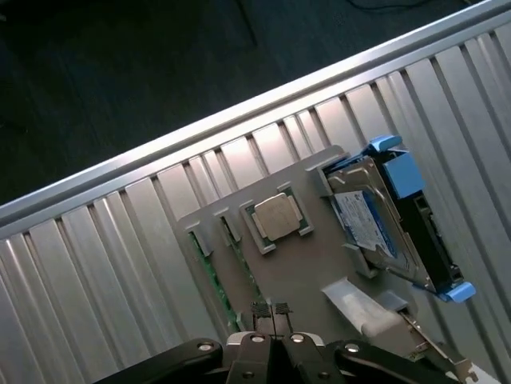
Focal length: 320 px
the square silver processor located at 277,216 span across: 5.0 centimetres
viewer distance to the square silver processor located at 277,216: 34.2 centimetres
